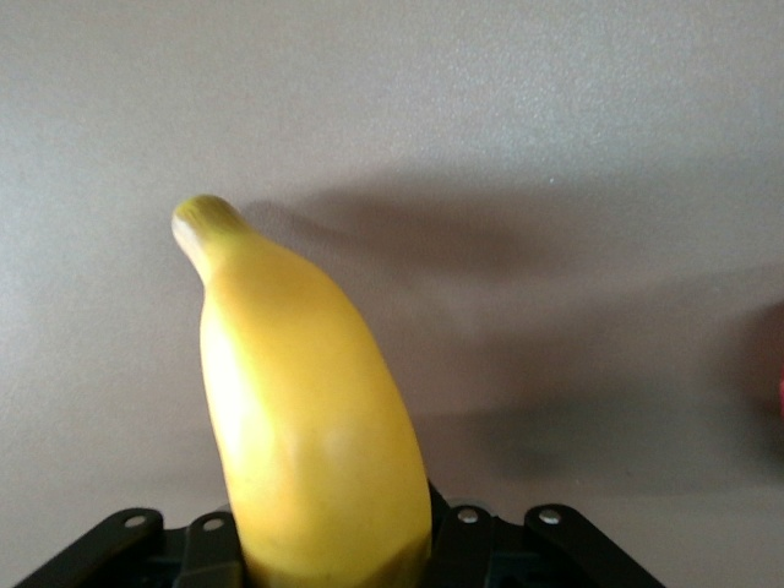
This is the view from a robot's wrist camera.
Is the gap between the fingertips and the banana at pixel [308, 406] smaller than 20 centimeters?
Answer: yes
